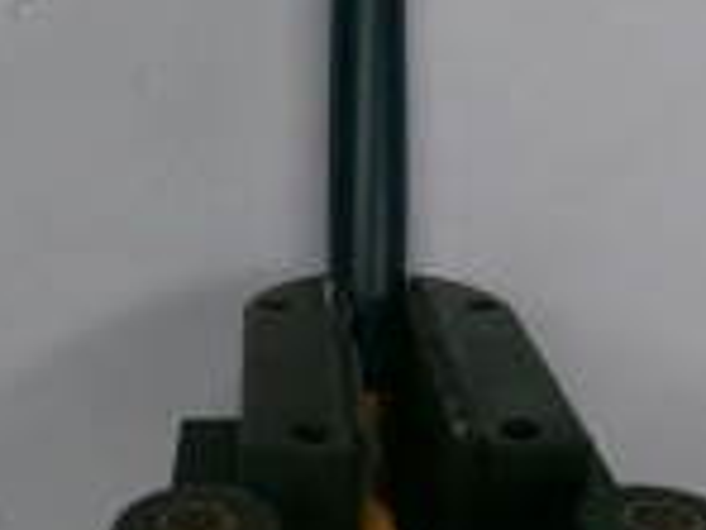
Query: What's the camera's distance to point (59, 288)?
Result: Roughly 11.0 centimetres
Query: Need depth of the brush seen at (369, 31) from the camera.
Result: Roughly 10.7 centimetres
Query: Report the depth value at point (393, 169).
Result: Roughly 10.7 centimetres
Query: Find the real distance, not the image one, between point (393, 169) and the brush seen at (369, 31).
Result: Roughly 1.4 centimetres
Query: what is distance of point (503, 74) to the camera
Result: Roughly 11.3 centimetres
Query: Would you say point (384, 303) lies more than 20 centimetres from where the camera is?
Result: No
